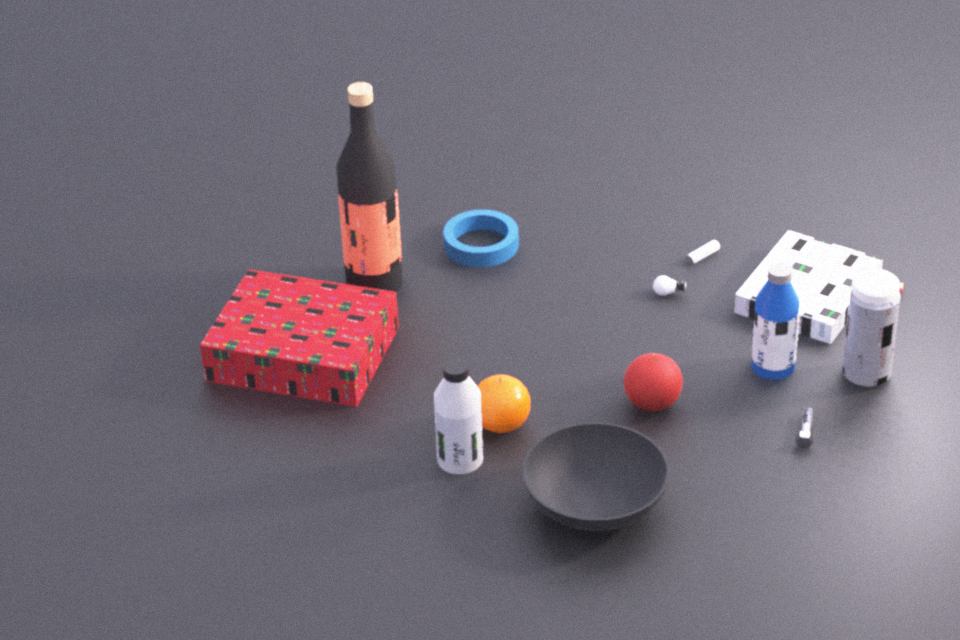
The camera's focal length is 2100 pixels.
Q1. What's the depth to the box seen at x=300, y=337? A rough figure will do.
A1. Relative to the camera, the box seen at x=300, y=337 sits at a depth of 2.6 metres.

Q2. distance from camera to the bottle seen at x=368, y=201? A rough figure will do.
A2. Seen from the camera, the bottle seen at x=368, y=201 lies at a depth of 2.7 metres.

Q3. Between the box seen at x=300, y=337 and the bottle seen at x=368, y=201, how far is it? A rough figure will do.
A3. The 3D distance between the bottle seen at x=368, y=201 and the box seen at x=300, y=337 comes to 0.2 metres.

